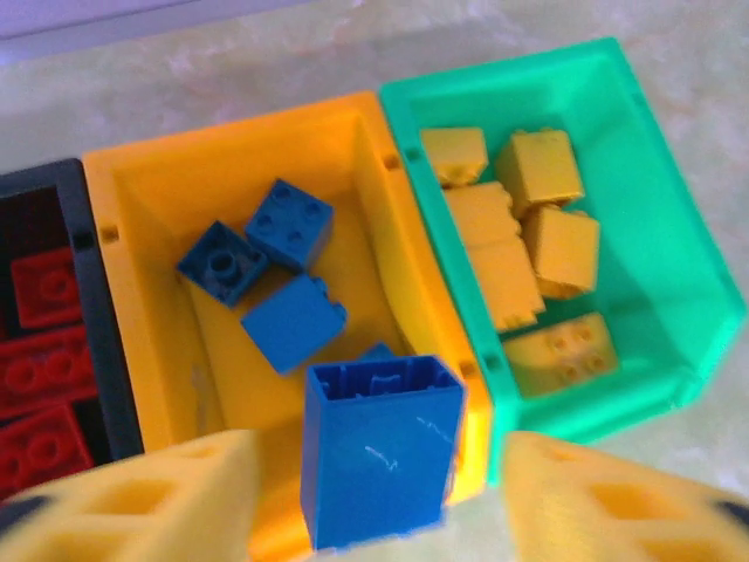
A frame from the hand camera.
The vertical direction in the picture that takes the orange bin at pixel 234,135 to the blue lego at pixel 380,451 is down.
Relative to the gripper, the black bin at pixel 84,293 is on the left.
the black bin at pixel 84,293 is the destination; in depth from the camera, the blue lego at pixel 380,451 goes farther
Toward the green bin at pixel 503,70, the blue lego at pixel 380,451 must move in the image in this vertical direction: up.
